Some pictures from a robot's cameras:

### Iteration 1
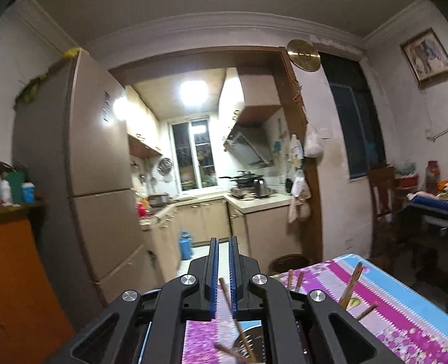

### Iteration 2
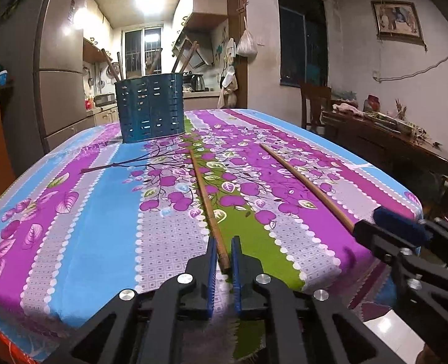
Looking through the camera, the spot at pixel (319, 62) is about 1.74 m away.
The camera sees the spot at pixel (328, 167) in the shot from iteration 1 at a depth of 1.35 m.
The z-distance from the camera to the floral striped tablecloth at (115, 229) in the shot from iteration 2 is 0.14 m.
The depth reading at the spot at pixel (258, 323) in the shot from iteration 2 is 0.08 m.
